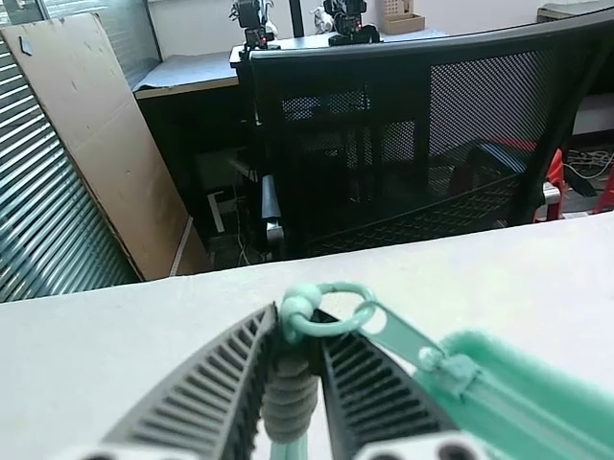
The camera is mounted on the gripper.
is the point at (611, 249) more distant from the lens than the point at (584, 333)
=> Yes.
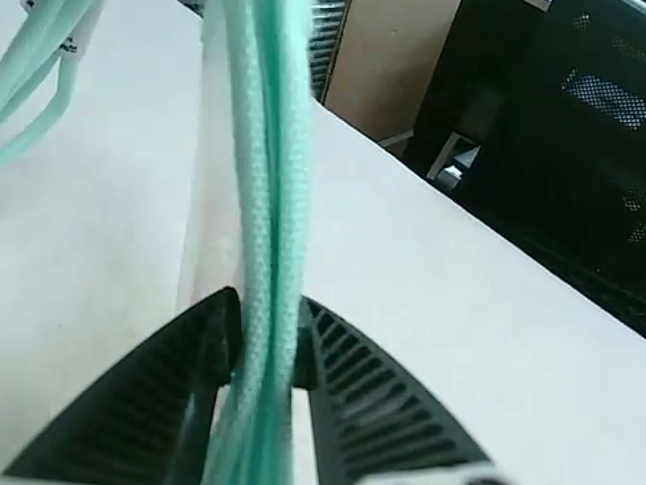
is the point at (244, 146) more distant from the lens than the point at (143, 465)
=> Yes.
